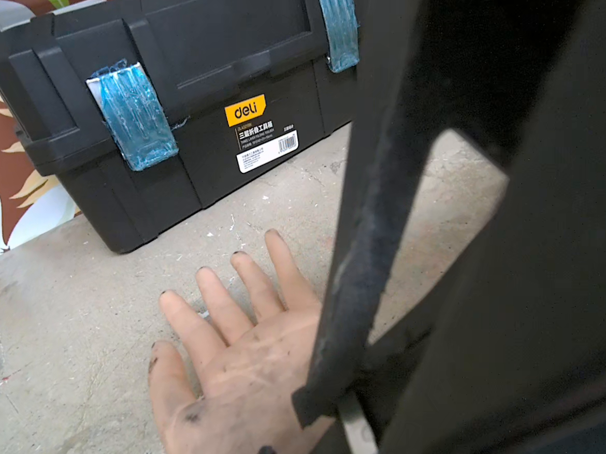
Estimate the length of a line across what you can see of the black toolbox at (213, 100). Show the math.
True size ~ 31.6 cm
Endpoints: (24, 148), (330, 71)
Apparent size = sqrt((330 - 24)**2 + (148 - 71)**2) = 316 px
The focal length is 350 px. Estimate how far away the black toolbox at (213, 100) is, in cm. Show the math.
Depth = focal length * true size / apparent size = 350 * 31.6 / 316 = 35.0 cm
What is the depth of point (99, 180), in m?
0.304
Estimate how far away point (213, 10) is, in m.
0.318
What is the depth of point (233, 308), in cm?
20.3
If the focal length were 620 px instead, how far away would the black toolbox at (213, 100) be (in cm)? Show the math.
Depth = focal length * true size / apparent size = 620 * 31.6 / 316 = 62.0 cm
